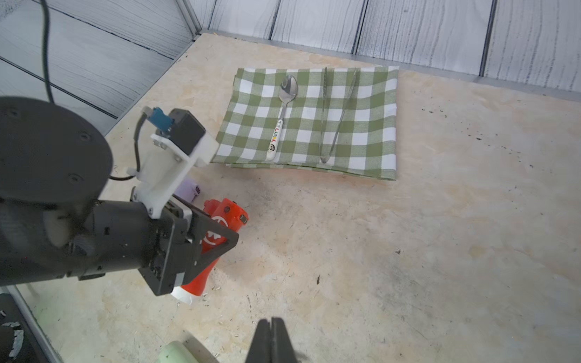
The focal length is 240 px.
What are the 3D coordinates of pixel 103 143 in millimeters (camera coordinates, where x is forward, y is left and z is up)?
(117, 98, 19)

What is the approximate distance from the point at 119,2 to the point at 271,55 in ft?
1.230

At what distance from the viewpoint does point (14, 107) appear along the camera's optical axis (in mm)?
96

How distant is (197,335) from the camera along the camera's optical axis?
305 millimetres

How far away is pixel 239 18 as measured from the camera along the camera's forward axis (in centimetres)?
60.7

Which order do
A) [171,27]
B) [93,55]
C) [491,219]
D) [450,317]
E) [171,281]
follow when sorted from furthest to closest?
[171,27]
[93,55]
[491,219]
[450,317]
[171,281]

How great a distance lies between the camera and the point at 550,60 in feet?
1.236

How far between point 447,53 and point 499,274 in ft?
1.117

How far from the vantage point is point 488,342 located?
262 millimetres

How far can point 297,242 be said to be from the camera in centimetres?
34.3

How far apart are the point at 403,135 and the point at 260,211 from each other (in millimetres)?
255

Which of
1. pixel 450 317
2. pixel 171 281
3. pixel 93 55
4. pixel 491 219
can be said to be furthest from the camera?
pixel 93 55

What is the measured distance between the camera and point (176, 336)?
30.8 cm

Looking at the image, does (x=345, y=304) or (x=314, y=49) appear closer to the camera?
(x=345, y=304)

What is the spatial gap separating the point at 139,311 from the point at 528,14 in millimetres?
678

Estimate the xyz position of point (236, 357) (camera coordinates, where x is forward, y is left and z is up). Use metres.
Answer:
(0.287, 0.069, -0.208)

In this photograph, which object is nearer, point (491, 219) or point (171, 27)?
point (491, 219)

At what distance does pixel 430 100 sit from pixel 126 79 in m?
0.694

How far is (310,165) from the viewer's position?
38.3 centimetres

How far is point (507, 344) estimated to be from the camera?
0.852 ft

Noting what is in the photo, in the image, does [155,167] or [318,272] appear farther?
[318,272]

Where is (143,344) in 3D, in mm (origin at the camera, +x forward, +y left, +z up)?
(309, 208, -214)

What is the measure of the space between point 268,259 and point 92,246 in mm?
223
